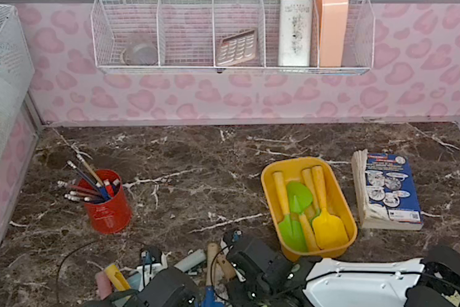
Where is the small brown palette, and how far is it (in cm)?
(232, 49), 96.8 cm
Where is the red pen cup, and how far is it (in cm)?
(110, 214), 96.4 cm
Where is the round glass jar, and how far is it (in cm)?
(141, 50), 94.5 cm
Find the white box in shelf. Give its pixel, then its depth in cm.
(296, 16), 93.5 cm
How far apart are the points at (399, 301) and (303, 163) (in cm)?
56.5
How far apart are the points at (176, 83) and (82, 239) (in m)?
0.445
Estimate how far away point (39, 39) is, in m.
1.082
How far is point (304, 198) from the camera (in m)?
1.051
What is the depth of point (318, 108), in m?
1.253
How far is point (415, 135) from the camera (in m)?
1.206
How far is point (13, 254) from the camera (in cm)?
99.4
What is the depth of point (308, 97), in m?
1.223
